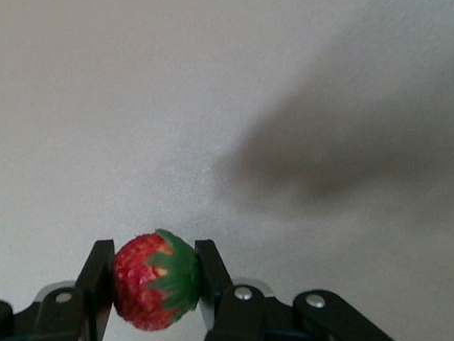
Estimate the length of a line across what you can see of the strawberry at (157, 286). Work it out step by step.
Physical span ≈ 3.1 cm
Endpoints: (153, 233), (161, 329)
Apparent span = sqrt((161 - 153)^2 + (329 - 233)^2) = 96 px
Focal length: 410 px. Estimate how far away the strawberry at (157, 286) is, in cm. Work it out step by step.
Depth = focal length * physical span / apparent span = 410 * 3.1 / 96 = 13.2 cm
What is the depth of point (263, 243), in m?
0.193
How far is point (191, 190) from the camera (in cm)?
20.5
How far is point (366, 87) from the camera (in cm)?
16.3
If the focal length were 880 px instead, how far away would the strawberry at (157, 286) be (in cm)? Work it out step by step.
Depth = focal length * physical span / apparent span = 880 * 3.1 / 96 = 28.4 cm
